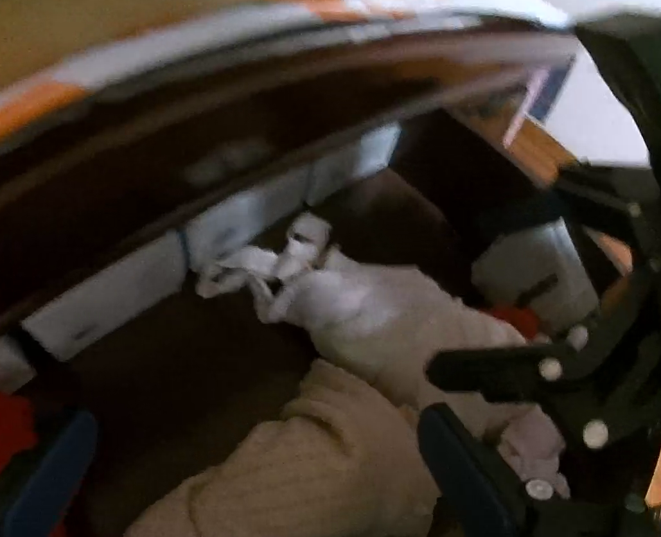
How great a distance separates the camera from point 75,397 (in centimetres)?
14.5

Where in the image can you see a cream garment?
[301, 487]

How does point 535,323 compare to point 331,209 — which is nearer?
point 535,323

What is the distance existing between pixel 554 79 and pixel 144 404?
0.64 meters

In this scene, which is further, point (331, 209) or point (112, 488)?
point (331, 209)

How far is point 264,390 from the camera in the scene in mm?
172

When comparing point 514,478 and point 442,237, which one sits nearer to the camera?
point 514,478

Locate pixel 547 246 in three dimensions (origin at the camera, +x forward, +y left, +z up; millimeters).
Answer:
(182, -114, 13)

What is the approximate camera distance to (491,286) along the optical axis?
0.21 m

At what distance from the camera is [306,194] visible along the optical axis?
23.3cm

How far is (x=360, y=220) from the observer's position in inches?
9.66

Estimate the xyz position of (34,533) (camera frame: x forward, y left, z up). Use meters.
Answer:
(0.051, 0.060, -0.056)

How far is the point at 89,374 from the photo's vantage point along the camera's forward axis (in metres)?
0.15

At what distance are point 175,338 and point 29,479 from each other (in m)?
0.12

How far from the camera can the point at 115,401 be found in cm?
15.1

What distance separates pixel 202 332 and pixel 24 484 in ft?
0.42

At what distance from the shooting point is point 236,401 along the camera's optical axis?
165mm

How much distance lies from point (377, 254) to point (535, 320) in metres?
0.10
